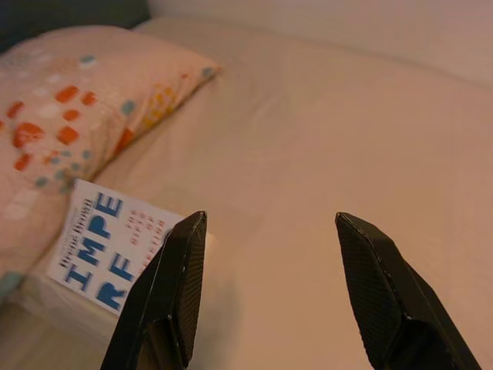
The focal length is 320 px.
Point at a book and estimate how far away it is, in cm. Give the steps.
Pixel: (113, 231)
Endpoints: (90, 300), (130, 197)
Apparent size = sqrt((130 - 90)**2 + (300 - 197)**2) = 110 px
Real size ~ 14.2 cm
Depth = focal length * real size / apparent size = 320 * 14.2 / 110 = 41.3 cm
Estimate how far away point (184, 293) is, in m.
0.079
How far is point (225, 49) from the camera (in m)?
0.839
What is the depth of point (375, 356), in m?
0.080
